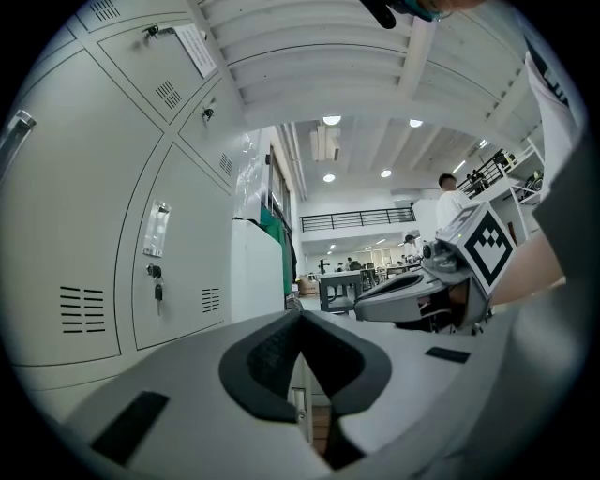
- Tell me how far into the scene the surface at 397,236 sits, measured from the camera.
A) 3.14 meters
B) 5.99 meters
- B) 5.99 meters
- At what distance from the camera does the surface at 334,142 appear?
A) 7.02 meters
B) 2.51 meters
C) 4.20 meters
- C) 4.20 meters
- How far away from the viewer does the surface at 277,310 sit?
A) 1.32 meters
B) 0.72 meters
- B) 0.72 meters
- So how far away from us is the surface at 396,296 in this picture?
A) 0.12 meters
B) 0.20 meters
- A) 0.12 meters
- For the log: distance between the surface at 411,128 and the surface at 334,142?
A) 3.13 meters
B) 4.90 meters
C) 7.66 meters
- A) 3.13 meters
- Looking at this photo, what's the depth of the surface at 411,128?
A) 7.85 meters
B) 3.63 meters
- B) 3.63 meters
- I'd like the distance from the camera to the surface at 301,182.
A) 11.98 meters
B) 8.35 meters
C) 4.06 meters
D) 5.83 meters
- D) 5.83 meters
